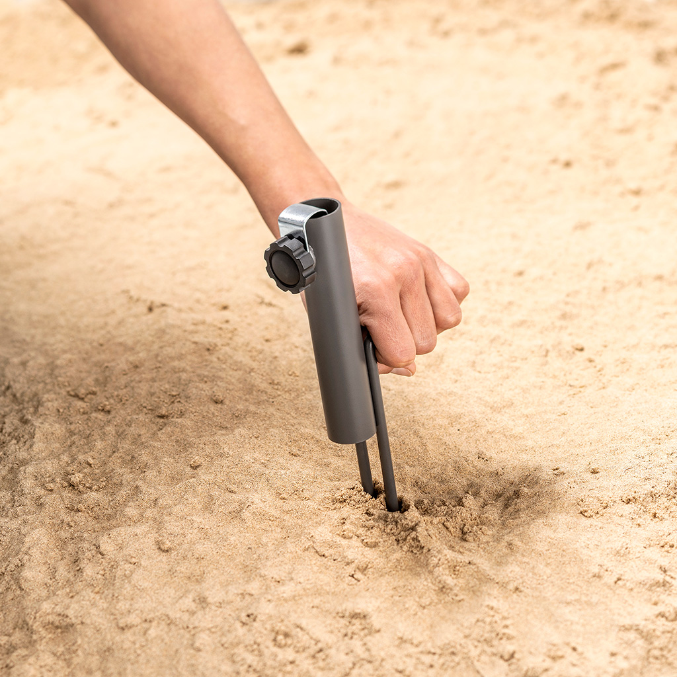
### What does the black plastic knob seen at (289, 264) measure across? Report lengths in centimetres. Roughly is fine. Number only.
4

### The gray metal tube length? Report lengths in centimetres. Roughly is fine. Number only.
17

### What's the camera depth reading for the black plastic knob seen at (289, 264)? Report lengths in centimetres. Roughly is fine. Number only.
68

### Tell me the width of the gray metal tube in the real world. Report lengths in centimetres. Roughly is fine. Number only.
3

